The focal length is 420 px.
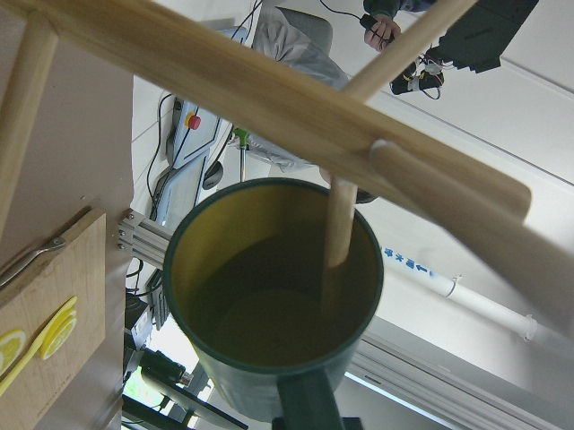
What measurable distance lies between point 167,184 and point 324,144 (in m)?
0.84

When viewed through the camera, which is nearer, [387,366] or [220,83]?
[220,83]

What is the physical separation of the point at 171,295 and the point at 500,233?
0.11 m

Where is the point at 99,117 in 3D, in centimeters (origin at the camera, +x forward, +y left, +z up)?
(42.0, 19.0, 10.1)

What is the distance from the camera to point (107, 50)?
149mm

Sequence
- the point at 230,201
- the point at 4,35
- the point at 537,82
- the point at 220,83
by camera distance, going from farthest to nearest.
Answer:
the point at 537,82 > the point at 4,35 > the point at 230,201 > the point at 220,83

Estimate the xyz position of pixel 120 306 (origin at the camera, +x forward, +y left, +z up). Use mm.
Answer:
(764, 306, -164)

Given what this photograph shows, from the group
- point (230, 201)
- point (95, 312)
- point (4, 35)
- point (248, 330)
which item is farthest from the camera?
point (95, 312)

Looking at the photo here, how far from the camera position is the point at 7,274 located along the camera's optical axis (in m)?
0.39

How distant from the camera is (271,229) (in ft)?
0.65

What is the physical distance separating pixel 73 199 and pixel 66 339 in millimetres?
232

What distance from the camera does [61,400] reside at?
707mm

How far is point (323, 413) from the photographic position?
0.410ft

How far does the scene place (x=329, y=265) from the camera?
18.1 centimetres

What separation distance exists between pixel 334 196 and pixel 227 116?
51 mm

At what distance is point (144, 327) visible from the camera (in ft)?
3.93

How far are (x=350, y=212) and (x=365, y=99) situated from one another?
45 millimetres

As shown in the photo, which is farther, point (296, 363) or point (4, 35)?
point (4, 35)

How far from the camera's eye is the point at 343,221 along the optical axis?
0.17m

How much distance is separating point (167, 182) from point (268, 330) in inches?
31.03

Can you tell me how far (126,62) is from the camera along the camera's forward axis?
151mm

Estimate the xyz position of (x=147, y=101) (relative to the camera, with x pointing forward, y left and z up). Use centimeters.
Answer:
(72.9, 24.5, 20.3)
